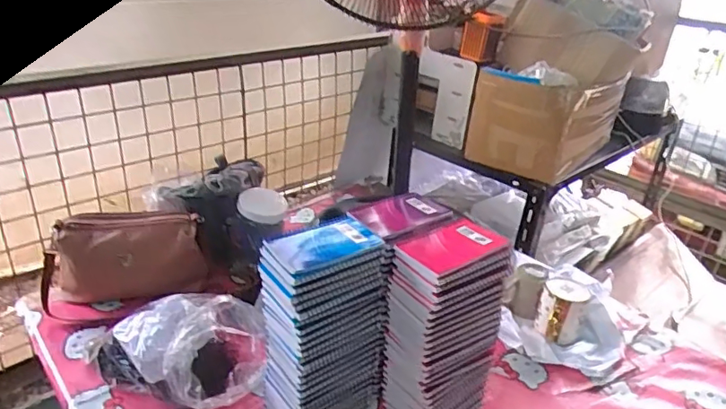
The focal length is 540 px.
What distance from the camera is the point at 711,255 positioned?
71.54 inches

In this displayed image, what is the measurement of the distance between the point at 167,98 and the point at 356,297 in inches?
23.37

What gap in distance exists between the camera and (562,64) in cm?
120.9

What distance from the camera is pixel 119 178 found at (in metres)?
1.021

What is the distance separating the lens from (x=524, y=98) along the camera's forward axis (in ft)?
3.737

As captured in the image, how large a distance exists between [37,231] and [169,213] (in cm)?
23.5

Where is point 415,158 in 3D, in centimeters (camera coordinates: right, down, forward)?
(15.0, -13.2, 154.5)

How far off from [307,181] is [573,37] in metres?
0.707

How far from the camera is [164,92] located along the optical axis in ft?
3.352

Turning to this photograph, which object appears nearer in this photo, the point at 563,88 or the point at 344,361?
the point at 344,361

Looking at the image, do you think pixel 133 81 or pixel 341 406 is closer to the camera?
pixel 341 406

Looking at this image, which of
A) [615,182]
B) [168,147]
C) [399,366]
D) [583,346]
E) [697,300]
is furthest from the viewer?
[615,182]

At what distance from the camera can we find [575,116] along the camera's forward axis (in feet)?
3.782

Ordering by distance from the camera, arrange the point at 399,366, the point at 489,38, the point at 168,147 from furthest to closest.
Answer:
the point at 489,38, the point at 168,147, the point at 399,366

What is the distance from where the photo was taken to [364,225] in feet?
2.346

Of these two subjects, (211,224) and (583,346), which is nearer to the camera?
(583,346)

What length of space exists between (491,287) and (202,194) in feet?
1.863

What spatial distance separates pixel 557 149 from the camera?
1143 millimetres

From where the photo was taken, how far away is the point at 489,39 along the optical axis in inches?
48.15

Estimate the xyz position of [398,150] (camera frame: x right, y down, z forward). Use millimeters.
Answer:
(91, -140, 1396)

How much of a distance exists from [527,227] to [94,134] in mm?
901

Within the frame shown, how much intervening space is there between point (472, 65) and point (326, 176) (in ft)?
1.495

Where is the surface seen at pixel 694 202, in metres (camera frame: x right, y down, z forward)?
(1.148, -0.008, 1.873)
